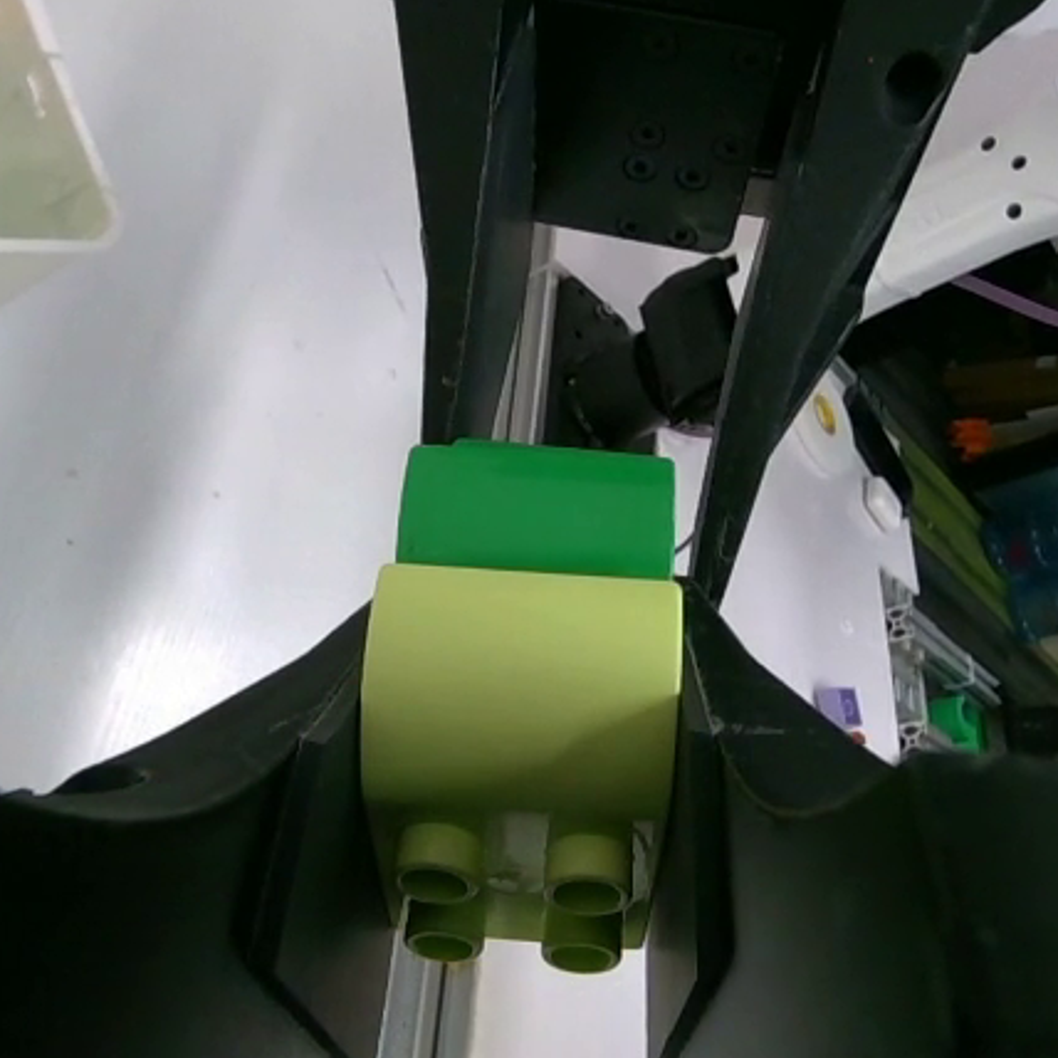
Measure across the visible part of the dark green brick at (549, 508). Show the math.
Actual size ≈ 3.2 cm
Edges: (402, 499), (673, 516)
Size in the image = sqrt((673 - 402)^2 + (516 - 499)^2) = 272 px
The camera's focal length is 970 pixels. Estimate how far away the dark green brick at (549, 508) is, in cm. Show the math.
Depth = focal length * actual size / size in the image = 970 * 3.2 / 272 = 11.4 cm
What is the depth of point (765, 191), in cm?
17.6
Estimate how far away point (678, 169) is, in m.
0.172
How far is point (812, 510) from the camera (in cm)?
89.7
